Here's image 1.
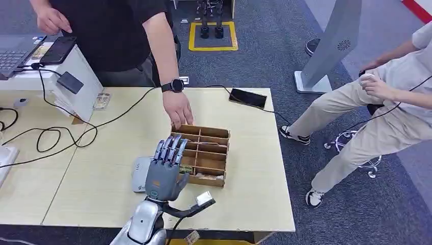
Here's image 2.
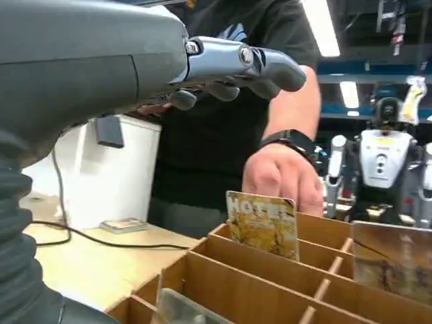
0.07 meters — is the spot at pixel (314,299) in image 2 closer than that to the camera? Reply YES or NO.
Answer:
NO
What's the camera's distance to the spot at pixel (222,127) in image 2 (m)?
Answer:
Roughly 0.704 meters
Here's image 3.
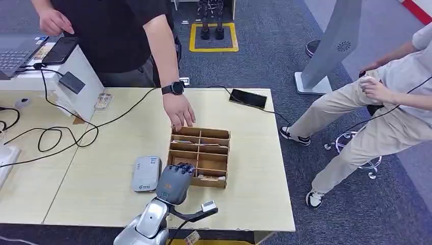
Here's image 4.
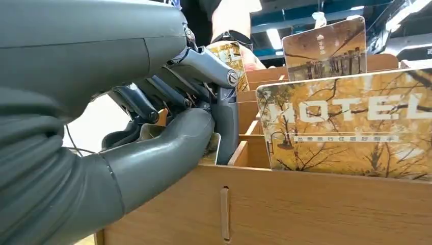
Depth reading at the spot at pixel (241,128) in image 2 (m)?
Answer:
Roughly 0.702 meters
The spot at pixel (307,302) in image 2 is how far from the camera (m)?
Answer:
Roughly 0.162 meters
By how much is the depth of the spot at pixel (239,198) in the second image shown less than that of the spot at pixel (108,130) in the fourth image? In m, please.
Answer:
0.422 meters
